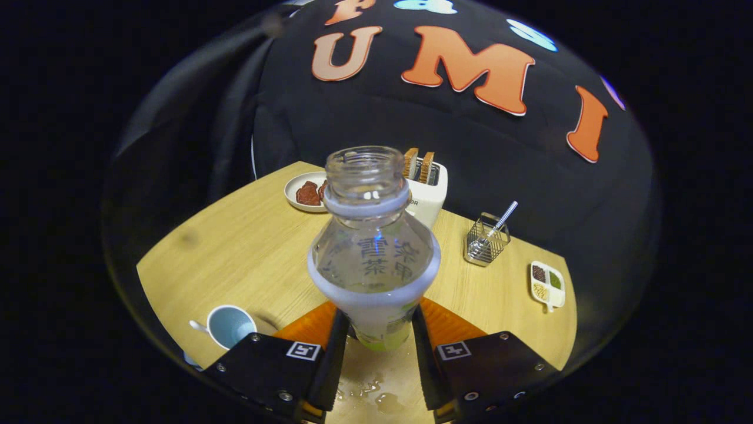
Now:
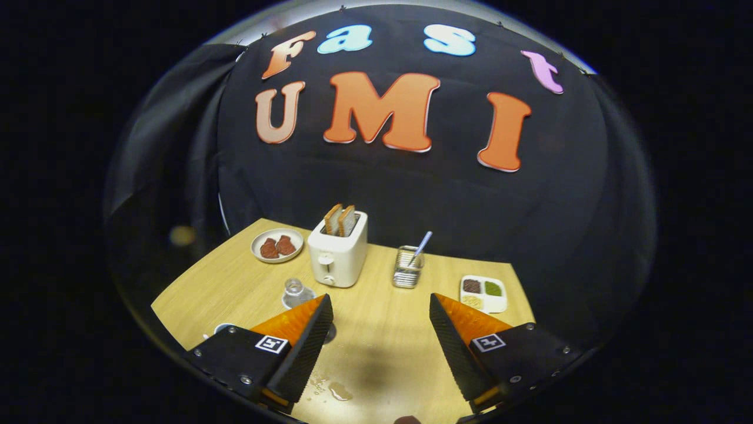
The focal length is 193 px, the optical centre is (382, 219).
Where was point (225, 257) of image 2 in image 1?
[247, 201]
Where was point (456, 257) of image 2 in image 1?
[521, 239]
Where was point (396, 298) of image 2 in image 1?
[469, 276]
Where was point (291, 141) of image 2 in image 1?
[356, 78]
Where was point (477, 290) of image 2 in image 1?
[543, 279]
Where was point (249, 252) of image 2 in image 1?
[280, 196]
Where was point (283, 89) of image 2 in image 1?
[353, 32]
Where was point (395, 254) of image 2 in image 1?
[464, 222]
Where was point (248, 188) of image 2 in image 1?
[289, 130]
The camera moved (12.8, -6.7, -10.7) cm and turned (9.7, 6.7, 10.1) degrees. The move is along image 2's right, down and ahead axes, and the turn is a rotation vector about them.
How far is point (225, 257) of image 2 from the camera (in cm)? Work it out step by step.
In image 1: (247, 201)
Lens distortion: too large to triangulate
Estimated depth ≈ 51.3 cm
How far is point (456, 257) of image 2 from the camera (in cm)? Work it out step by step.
In image 1: (521, 239)
Lens distortion: too large to triangulate
Estimated depth ≈ 65.0 cm
